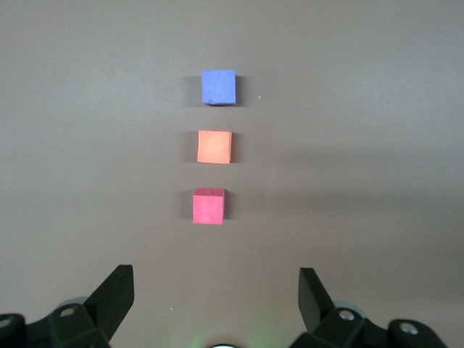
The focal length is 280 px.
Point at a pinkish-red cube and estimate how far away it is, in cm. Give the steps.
Position in the image: (208, 206)
Edges: (208, 188), (208, 223)
Size in pixels = 223 - 188 = 35 px
Real size ≈ 7.5 cm
Depth = focal length * real size / size in pixels = 280 * 7.5 / 35 = 60.0 cm
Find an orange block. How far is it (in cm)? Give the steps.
Position in the image: (214, 146)
Edges: (198, 146), (231, 147)
Size in pixels = sqrt((231 - 198)^2 + (147 - 146)^2) = 33 px
Real size ≈ 6.5 cm
Depth = focal length * real size / size in pixels = 280 * 6.5 / 33 = 55.2 cm
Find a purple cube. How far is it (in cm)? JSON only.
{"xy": [219, 88], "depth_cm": 51.8}
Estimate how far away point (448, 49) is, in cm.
55.1
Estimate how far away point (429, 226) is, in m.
0.625
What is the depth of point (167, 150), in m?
0.602
